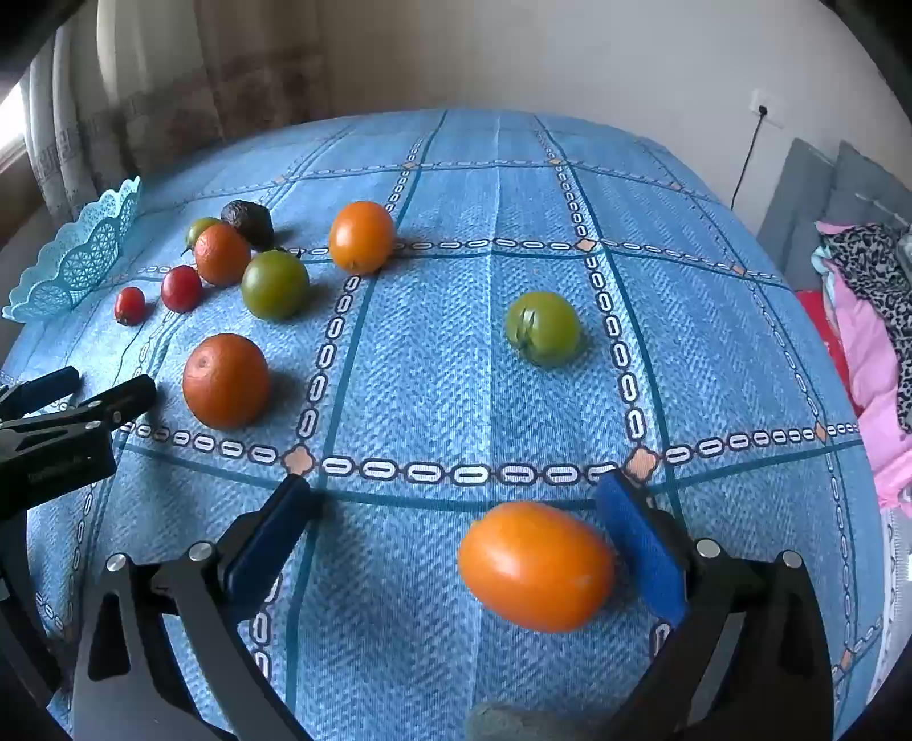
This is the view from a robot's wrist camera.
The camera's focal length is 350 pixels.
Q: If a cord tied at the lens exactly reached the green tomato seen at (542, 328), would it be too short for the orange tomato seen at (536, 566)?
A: No
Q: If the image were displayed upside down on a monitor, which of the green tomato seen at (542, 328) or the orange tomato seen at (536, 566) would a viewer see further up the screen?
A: The orange tomato
